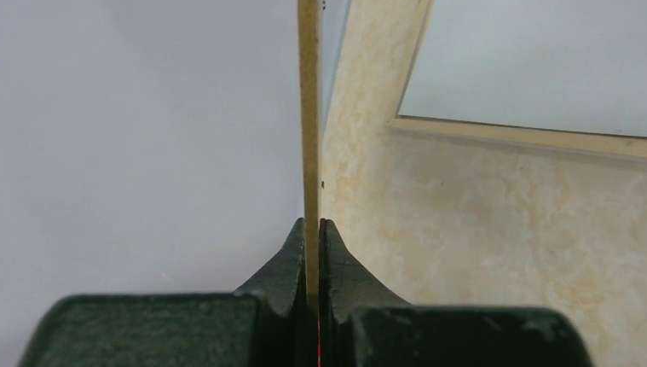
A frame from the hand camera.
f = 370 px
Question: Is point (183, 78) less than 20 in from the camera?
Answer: No

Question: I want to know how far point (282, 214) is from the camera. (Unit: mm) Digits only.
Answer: 766

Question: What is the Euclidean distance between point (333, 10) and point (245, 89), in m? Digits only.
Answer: 0.266

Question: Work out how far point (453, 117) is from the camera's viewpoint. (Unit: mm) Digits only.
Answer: 528

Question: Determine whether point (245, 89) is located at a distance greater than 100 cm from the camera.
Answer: No

